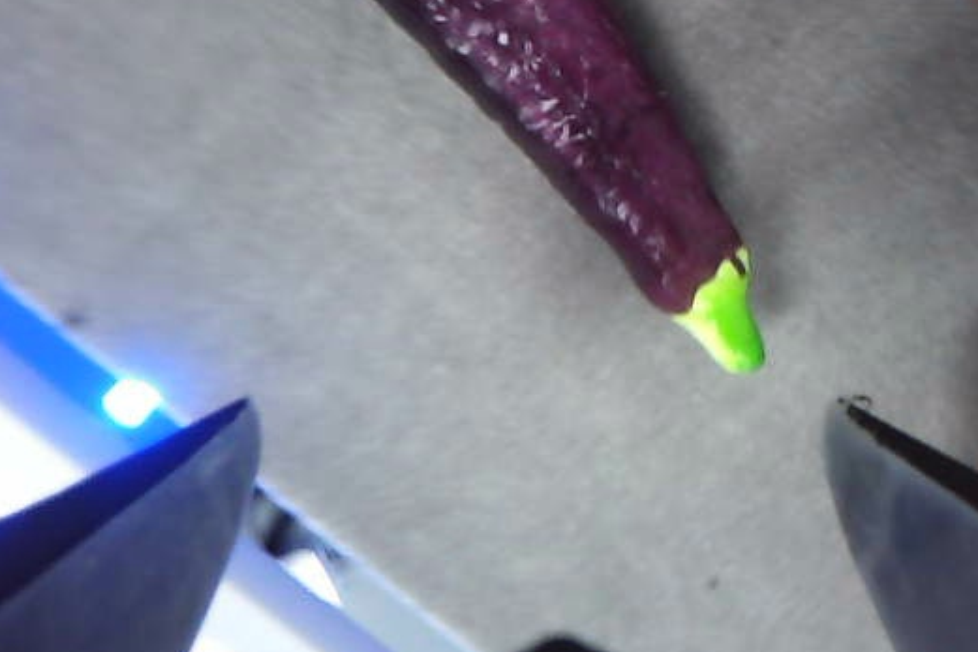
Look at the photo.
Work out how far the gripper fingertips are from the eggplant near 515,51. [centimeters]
Distance from the fingertips to the eggplant near 515,51: 9.8 cm.
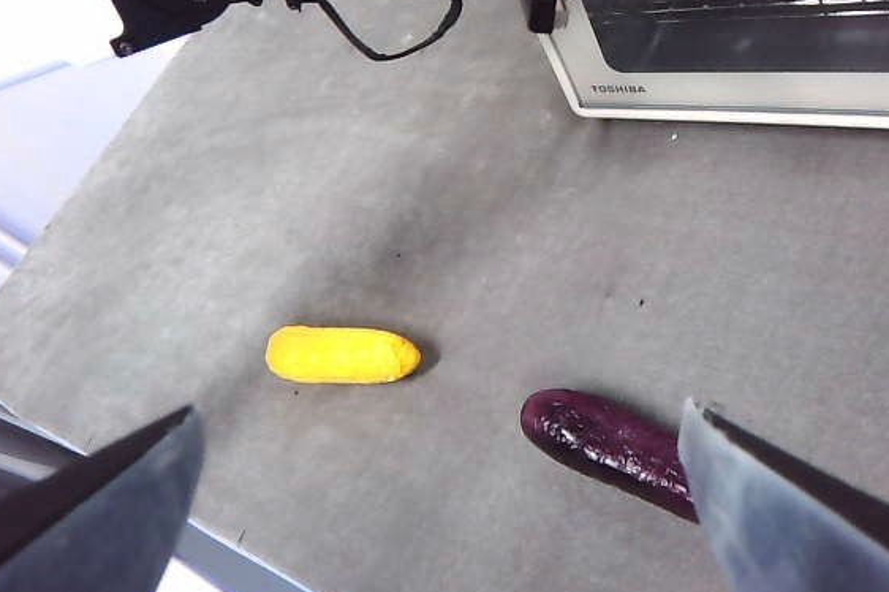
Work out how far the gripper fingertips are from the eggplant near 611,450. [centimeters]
Distance from the fingertips to the eggplant near 611,450: 28.6 cm.
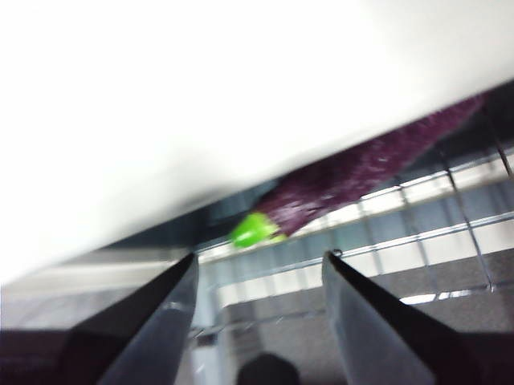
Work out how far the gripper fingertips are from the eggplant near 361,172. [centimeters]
Distance from the fingertips to the eggplant near 361,172: 6.7 cm.
